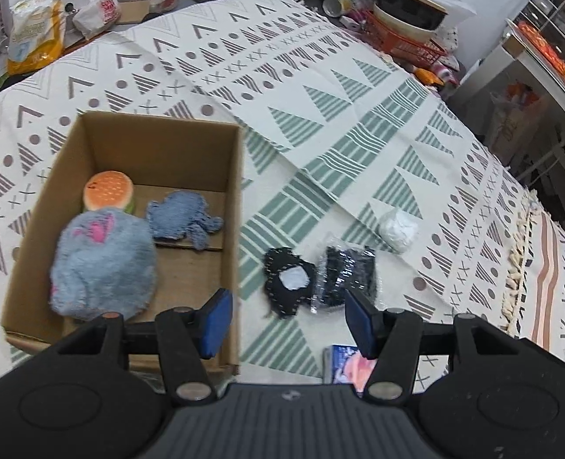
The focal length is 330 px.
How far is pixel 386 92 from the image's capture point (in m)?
0.53

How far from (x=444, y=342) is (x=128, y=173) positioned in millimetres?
312

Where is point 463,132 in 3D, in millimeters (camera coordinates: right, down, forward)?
(349, -185, 543)

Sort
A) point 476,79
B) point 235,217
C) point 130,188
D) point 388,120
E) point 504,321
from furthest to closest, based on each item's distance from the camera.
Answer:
point 476,79
point 388,120
point 504,321
point 130,188
point 235,217

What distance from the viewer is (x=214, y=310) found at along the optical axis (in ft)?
0.37

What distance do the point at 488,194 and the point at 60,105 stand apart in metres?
0.68

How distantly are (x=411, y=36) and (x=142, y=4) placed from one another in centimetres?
121.5

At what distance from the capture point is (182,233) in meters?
0.28

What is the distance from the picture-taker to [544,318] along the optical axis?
39.8 centimetres

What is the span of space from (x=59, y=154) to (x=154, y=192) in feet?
0.38

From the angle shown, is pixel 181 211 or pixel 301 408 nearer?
pixel 301 408

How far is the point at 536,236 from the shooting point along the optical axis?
0.49 m

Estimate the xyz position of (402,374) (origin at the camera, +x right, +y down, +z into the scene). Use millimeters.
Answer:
(27, 33, 66)

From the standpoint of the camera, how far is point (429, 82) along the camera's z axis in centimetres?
61.2

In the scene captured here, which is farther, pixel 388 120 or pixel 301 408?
pixel 388 120

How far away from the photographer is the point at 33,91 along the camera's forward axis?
322mm

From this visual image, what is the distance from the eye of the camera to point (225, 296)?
0.421 feet

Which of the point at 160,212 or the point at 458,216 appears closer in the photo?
the point at 160,212

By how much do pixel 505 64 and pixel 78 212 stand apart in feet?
2.39

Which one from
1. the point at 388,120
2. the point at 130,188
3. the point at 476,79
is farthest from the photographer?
the point at 476,79

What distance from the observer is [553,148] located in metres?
0.68

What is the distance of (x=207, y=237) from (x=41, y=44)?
114.1 centimetres

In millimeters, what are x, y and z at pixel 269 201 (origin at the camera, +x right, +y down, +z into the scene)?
(-14, -30, 353)
